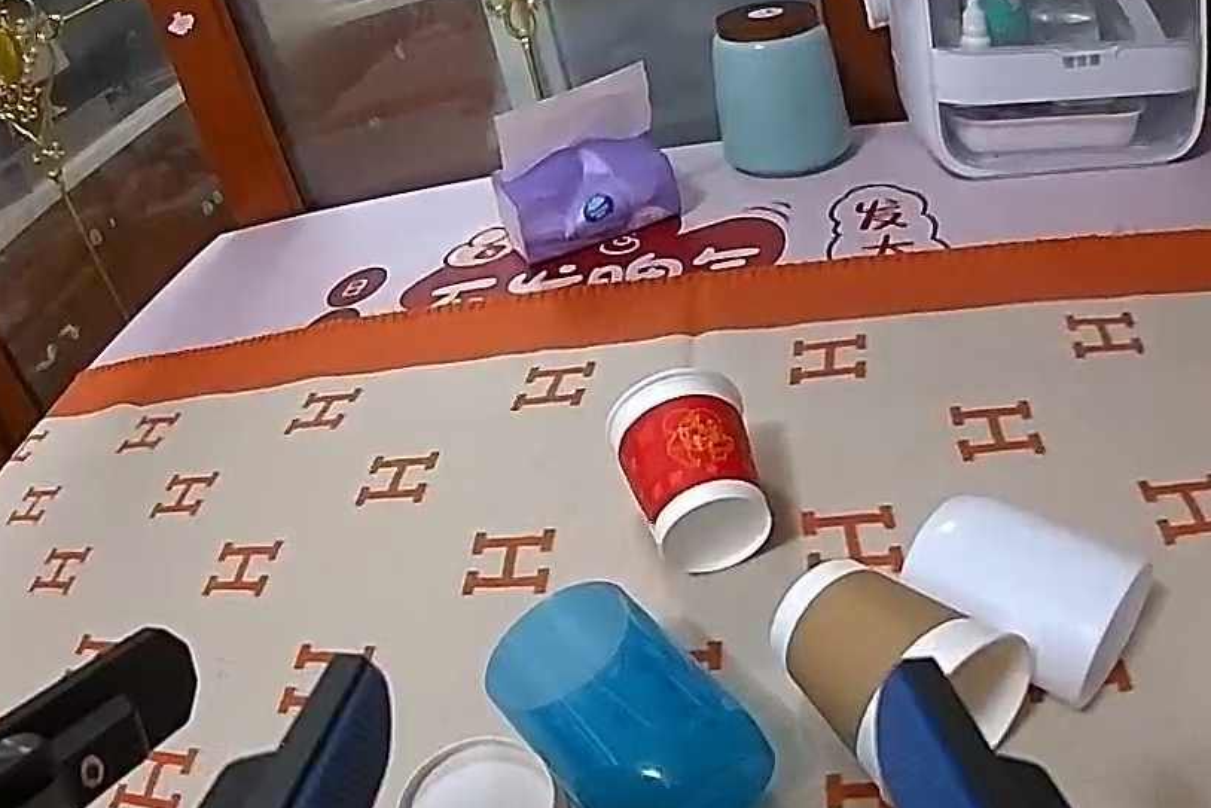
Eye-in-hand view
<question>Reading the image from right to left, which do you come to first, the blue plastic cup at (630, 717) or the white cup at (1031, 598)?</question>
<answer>The white cup.</answer>
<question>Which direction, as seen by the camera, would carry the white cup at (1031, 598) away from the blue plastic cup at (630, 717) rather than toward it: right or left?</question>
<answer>Right.</answer>
